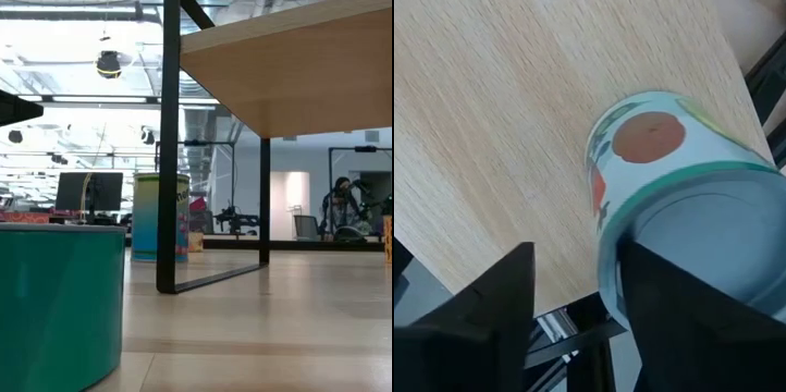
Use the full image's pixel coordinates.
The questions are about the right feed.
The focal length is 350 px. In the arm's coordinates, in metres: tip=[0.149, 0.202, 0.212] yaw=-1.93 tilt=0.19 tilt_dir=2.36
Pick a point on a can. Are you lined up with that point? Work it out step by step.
Can: pixel (689, 202)
Where the gripper would land: (583, 163)
Gap right in the picture ≈ 0.031 m
Gap up in the picture ≈ 0.016 m (as if seen from straight overhead; perspective puts the point's pixel below the landing spot)
Picture right, in the arm's axes = (cos(yaw), sin(yaw)) = (cos(-1.93), sin(-1.93)) = (-0.352, -0.936)
Picture up, in the arm's axes = (-sin(yaw), cos(yaw)) = (0.936, -0.352)
Move = gap right × picture right + gap up × picture up = 0.031 × (-0.352, -0.936) + 0.016 × (0.936, -0.352) = (0.004, -0.035) m
Target = tip + move = (0.149, 0.202) + (0.004, -0.035) = (0.153, 0.167) m
Length of the move = √(0.004² + (-0.035)²) = 0.035 m
Lined up (within 0.02 m)? 0.035 ≥ 0.02, so no
